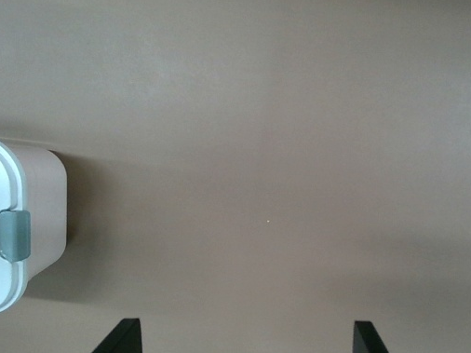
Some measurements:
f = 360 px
Operator: teleop check: sideways distance from claw to the lid, in mm?
Robot: 313 millimetres left
Operator: The lid: how far in front of the fingers, along the direction the hand points, in mm?
Robot: 270 millimetres
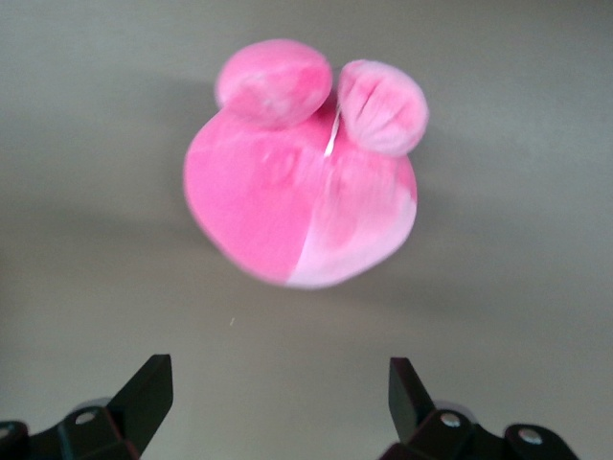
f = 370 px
Operator: teleop check: sideways distance from claw to the pink toy, in mm?
Robot: 7 millimetres right
Operator: The pink toy: how far in front of the fingers, along the direction the hand points, in mm?
Robot: 70 millimetres
